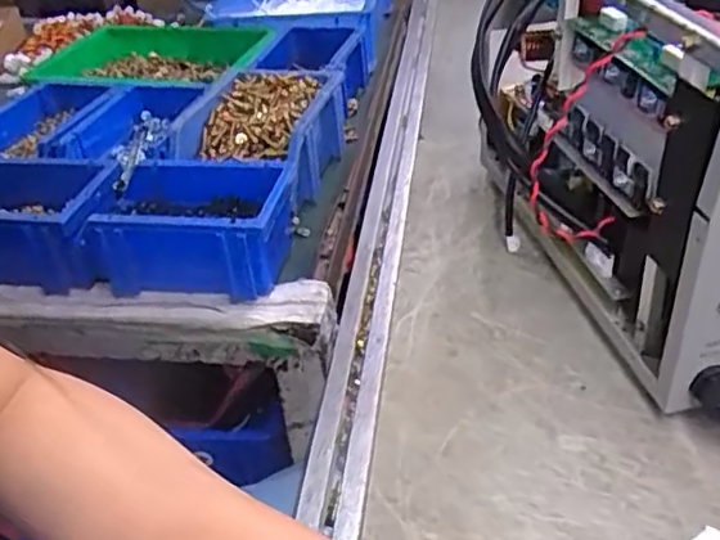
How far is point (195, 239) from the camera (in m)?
0.559
